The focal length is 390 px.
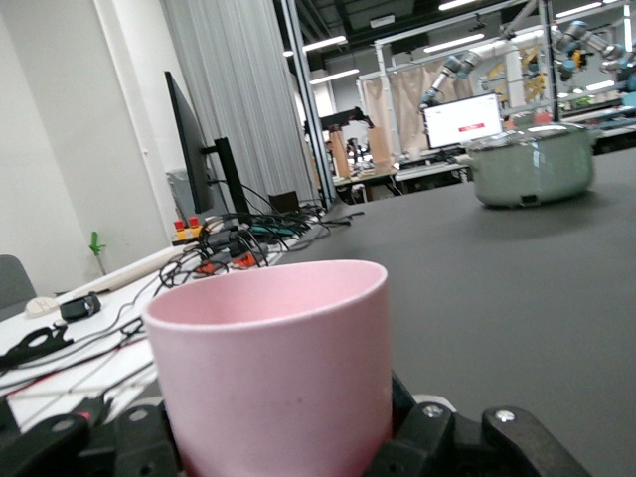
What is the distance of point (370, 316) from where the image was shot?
94 mm

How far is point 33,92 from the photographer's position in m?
2.34

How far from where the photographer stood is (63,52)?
2235 millimetres

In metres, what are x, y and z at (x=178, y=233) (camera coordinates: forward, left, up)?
(1.631, 0.606, 0.041)

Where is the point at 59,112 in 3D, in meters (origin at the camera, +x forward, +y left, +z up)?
(2.338, 1.607, 0.796)

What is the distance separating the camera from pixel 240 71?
101.84 inches

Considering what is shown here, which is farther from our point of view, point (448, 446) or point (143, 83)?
point (143, 83)

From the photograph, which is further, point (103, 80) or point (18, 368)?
point (103, 80)

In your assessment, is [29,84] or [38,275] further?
[29,84]

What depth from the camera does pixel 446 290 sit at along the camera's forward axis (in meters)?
0.49

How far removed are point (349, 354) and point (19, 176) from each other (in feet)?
8.97

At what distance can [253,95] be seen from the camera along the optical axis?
261.0 cm

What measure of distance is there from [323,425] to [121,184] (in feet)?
8.64

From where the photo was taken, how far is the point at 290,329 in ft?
0.27

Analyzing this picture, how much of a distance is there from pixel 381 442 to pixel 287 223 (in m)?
1.11

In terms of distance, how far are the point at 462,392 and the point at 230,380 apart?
0.838ft

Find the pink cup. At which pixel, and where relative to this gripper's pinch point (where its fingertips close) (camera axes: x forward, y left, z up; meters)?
(273, 369), offset (-0.083, 0.000, 0.035)

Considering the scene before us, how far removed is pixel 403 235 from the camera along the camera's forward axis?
0.83m
